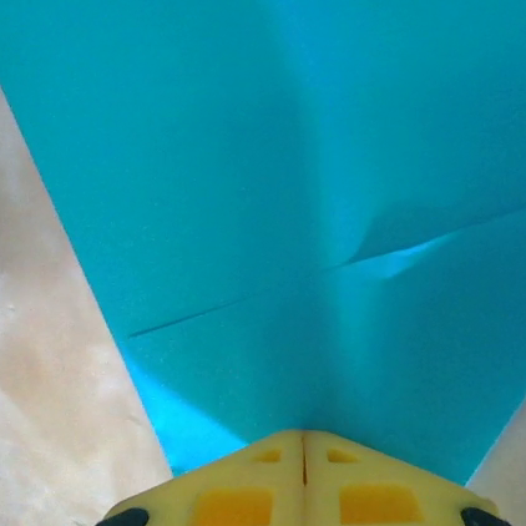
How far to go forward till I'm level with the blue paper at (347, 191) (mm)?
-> 12 mm
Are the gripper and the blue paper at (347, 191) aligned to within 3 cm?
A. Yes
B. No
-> B. No
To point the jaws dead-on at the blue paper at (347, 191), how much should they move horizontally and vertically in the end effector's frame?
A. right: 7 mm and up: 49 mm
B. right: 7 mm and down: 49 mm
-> A. right: 7 mm and up: 49 mm
